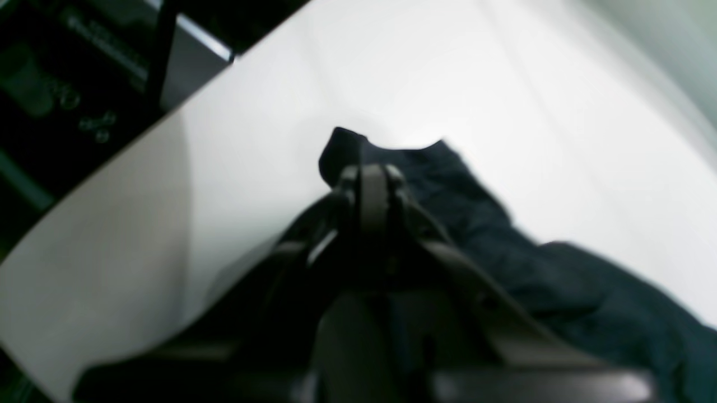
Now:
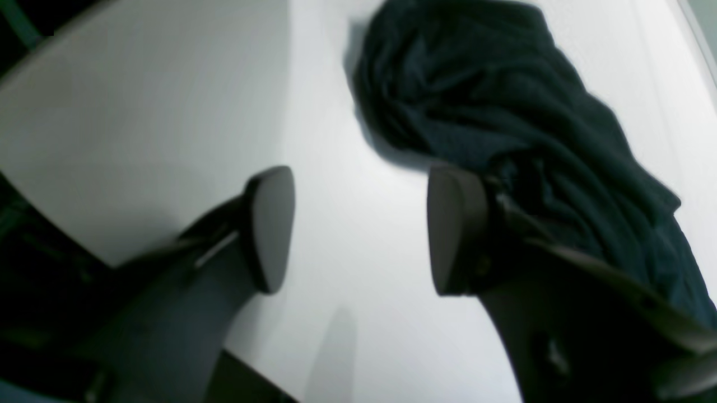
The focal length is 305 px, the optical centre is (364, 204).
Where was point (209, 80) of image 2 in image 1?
[128, 248]
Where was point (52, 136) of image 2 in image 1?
[14, 317]
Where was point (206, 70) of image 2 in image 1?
[127, 241]
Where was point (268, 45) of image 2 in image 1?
[174, 209]
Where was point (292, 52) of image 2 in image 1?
[195, 209]
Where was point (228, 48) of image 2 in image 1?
[144, 221]
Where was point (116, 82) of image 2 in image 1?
[60, 267]
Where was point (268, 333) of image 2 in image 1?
out of view
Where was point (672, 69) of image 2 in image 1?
[575, 116]
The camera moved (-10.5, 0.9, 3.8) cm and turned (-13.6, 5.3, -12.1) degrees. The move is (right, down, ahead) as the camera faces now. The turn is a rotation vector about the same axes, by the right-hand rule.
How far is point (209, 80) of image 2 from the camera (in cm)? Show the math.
Match in image 1: (128, 248)
Lens distortion: small
Without the rotation = (128, 248) rotated by (13.6, -5.3, 12.1) degrees = (79, 118)
Disparity in x = 79 - 209 = -130 px
Pixels from centre = 79 - 364 = -285 px
Depth = (focal length * move right - pixels from centre * move ahead) / disparity = (305 * (-10.5) - (-285) * 3.8) / (-130) = (-3202.5 - (-1083)) / (-130) = -2119.5 / (-130) = 16.3 cm
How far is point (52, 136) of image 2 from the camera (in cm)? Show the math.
Match in image 1: (14, 317)
Lens distortion: too large to triangulate
Depth: about 13.2 cm
